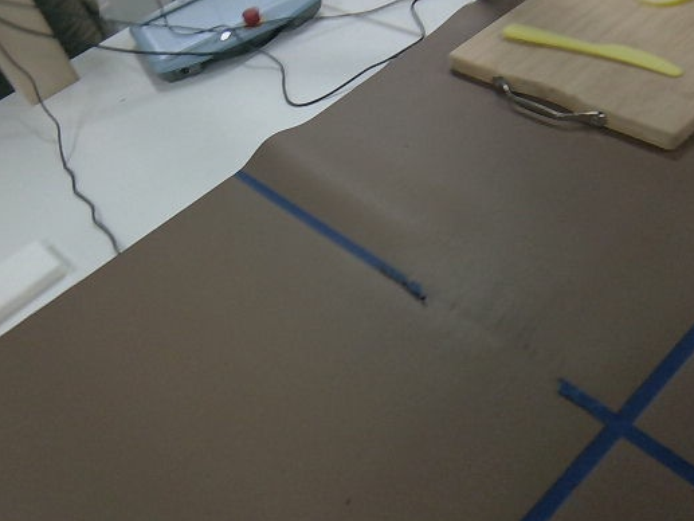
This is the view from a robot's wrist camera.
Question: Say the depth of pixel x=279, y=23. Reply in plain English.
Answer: Roughly 108.5 centimeters from the viewpoint.

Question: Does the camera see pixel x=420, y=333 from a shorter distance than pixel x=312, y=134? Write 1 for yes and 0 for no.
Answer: 1

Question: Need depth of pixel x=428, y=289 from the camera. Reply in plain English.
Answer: Somewhere near 47.9 centimeters.

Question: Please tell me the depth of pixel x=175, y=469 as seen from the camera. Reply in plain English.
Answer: Approximately 41.0 centimeters.

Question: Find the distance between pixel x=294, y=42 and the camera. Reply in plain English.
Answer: Somewhere near 108.3 centimeters.

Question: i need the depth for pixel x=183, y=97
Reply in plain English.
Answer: Pixel x=183, y=97 sits about 102.9 centimeters away.

